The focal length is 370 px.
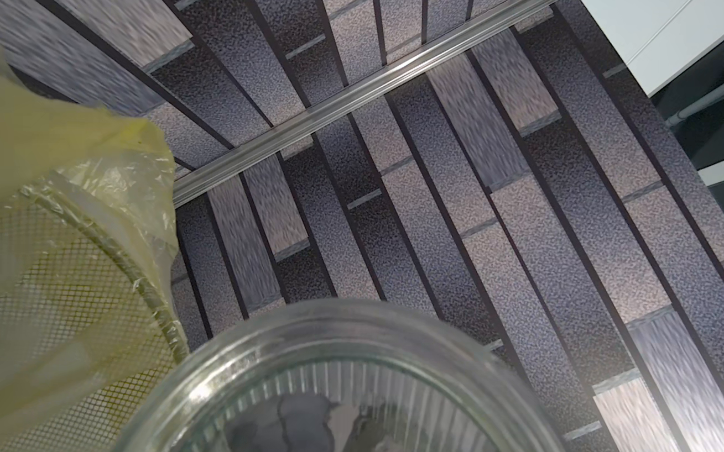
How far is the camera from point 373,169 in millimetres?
741

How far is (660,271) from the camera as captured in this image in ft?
2.12

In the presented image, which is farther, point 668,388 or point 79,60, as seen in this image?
point 668,388

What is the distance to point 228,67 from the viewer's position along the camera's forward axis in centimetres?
55.6

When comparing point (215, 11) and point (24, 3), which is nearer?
point (24, 3)

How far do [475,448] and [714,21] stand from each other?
90.37 inches

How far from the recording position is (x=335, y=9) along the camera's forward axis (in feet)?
1.82

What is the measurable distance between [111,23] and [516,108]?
2.135 feet

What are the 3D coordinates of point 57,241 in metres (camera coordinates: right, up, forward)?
(-0.161, -0.008, 0.186)

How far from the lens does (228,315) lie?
74.5 centimetres

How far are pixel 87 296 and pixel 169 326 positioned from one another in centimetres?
4.8

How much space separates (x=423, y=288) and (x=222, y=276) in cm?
41.0

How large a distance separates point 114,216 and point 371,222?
55.2cm

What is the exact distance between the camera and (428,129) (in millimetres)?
737

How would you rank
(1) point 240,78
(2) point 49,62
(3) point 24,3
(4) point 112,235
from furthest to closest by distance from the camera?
(1) point 240,78 → (2) point 49,62 → (3) point 24,3 → (4) point 112,235

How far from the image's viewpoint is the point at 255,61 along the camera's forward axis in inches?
22.56

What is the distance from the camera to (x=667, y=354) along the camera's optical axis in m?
0.63

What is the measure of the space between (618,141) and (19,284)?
820 mm

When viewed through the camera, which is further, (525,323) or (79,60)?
(525,323)

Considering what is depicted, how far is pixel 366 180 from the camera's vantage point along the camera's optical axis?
73.9cm

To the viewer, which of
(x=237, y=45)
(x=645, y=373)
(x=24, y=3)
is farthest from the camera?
(x=645, y=373)

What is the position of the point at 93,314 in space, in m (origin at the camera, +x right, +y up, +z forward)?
(-0.158, -0.049, 0.208)

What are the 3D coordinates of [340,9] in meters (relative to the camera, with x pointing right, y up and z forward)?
(-0.033, 0.303, 0.560)
